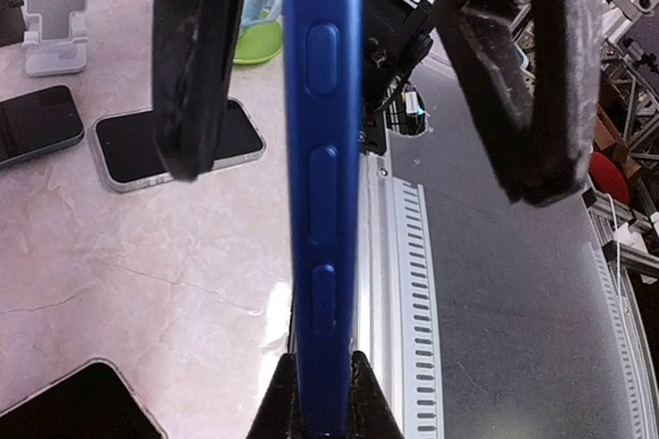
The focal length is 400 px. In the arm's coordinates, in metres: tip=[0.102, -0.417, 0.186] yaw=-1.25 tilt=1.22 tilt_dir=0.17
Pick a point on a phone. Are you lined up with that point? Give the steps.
Phone: at (2, 135)
Where the gripper would land if lowered straight down: (215, 422)
Offset right in the image: about -0.217 m
Offset up in the image: about 0.174 m
Image right, in the arm's axes = (cos(yaw), sin(yaw)) = (cos(-1.25), sin(-1.25)) = (0.315, -0.949)
Image up, in the arm's axes = (-sin(yaw), cos(yaw)) = (0.949, 0.315)
Move = offset right * image right + offset up * image up = -0.217 * (0.315, -0.949) + 0.174 * (0.949, 0.315) = (0.097, 0.261) m
Target = tip + move = (0.102, -0.417) + (0.097, 0.261) = (0.199, -0.156) m
Distance to move = sqrt(0.097^2 + 0.261^2) = 0.278 m
Lined up (within 0.02 m)? 0.278 >= 0.02, so no
